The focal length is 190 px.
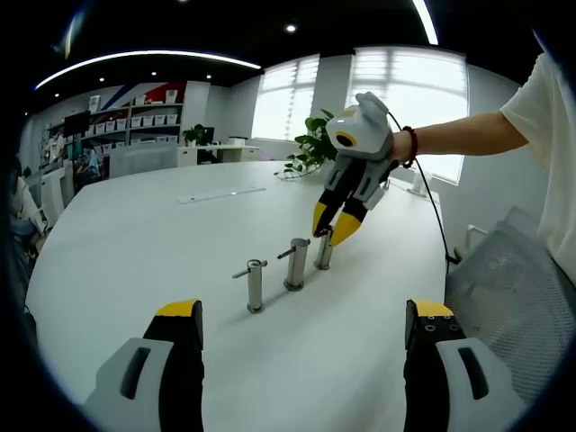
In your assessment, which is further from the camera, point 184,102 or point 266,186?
point 184,102

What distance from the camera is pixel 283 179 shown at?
0.812 m

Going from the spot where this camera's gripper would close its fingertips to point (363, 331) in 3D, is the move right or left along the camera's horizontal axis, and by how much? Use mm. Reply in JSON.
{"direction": "right", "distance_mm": 64}

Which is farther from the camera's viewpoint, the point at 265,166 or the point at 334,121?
the point at 265,166

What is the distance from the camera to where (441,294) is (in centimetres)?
23.2

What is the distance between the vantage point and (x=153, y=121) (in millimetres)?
3135

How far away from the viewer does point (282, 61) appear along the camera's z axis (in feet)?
9.765

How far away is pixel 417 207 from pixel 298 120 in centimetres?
300.2

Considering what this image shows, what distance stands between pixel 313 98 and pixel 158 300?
333.3 cm

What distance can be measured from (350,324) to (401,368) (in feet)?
0.263

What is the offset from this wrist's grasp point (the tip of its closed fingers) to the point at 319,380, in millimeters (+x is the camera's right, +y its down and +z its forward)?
(12, 79, 5)

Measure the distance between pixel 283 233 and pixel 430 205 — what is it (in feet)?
3.005

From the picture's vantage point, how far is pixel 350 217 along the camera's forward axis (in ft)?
0.761

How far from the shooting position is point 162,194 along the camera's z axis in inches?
18.11

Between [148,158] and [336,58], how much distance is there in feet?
10.085

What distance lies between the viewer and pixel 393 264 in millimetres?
309

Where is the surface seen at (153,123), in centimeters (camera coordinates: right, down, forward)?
(-359.9, -234.5, 315.7)

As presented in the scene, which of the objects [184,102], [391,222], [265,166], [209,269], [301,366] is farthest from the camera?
[184,102]

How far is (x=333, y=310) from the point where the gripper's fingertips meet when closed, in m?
0.105

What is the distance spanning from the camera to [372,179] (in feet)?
0.746

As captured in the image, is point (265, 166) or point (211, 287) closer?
point (211, 287)

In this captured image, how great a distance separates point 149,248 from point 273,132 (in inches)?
151.77

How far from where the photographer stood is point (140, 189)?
48.0 cm

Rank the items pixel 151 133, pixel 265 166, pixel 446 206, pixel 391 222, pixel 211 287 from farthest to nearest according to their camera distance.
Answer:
pixel 151 133 → pixel 446 206 → pixel 265 166 → pixel 391 222 → pixel 211 287

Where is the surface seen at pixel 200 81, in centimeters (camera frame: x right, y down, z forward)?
(-277.1, -380.5, 366.1)

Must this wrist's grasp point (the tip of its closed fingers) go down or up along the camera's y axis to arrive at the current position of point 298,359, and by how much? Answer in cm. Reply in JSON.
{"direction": "down", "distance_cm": 6.8}

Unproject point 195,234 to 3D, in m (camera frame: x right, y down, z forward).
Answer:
(-0.190, 0.026, 0.307)
